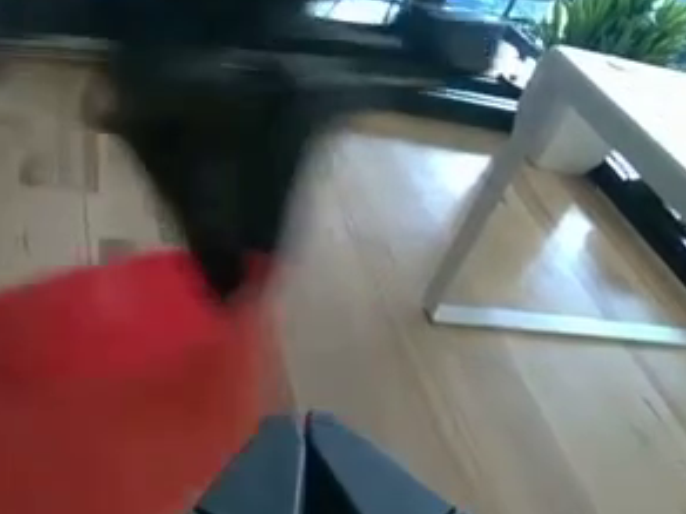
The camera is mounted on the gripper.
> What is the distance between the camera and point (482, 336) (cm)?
It's 43 cm away.
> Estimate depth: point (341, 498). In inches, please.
The camera is 3 in from point (341, 498).
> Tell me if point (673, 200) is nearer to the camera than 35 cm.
yes
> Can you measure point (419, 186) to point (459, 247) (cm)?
approx 16 cm
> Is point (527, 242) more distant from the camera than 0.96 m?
no
